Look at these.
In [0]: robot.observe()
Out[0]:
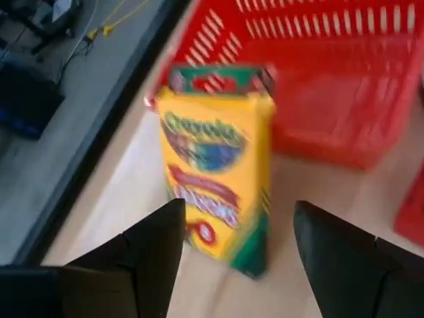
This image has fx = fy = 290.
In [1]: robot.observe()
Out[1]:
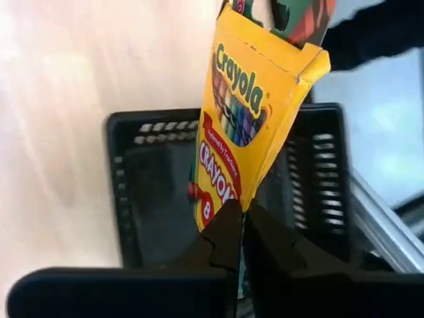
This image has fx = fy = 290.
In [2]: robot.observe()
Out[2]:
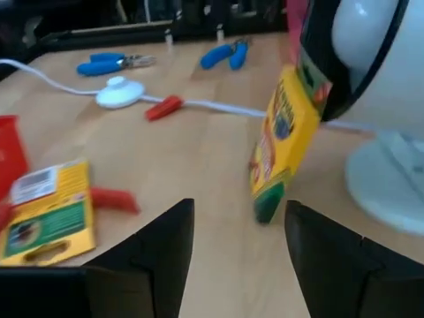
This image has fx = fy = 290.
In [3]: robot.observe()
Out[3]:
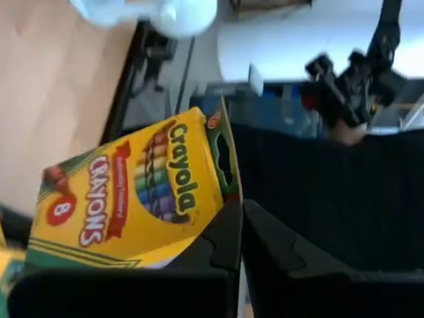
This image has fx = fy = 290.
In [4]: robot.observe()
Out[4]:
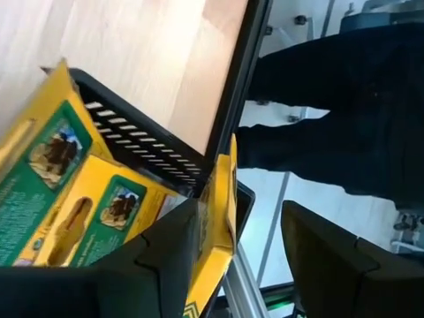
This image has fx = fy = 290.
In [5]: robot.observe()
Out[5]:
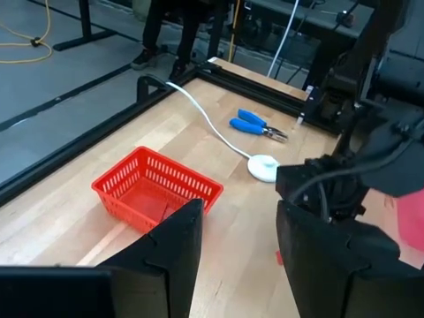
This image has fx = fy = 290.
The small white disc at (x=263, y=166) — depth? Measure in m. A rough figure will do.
I'd estimate 0.6m.
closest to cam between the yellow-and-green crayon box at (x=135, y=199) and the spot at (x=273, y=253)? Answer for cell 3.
That's the spot at (x=273, y=253).
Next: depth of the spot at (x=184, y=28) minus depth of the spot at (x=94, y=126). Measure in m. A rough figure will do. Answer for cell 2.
Roughly 0.2m farther from the camera.
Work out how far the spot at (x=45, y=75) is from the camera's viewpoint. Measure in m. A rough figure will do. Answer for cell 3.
It's 0.3m away.
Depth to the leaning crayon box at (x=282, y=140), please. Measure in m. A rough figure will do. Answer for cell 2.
0.2m.
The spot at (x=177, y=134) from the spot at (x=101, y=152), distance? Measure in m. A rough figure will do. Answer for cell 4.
I get 0.1m.
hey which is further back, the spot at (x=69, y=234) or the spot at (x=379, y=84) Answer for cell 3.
That's the spot at (x=379, y=84).
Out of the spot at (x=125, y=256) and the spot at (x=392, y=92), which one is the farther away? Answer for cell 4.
That would be the spot at (x=392, y=92).
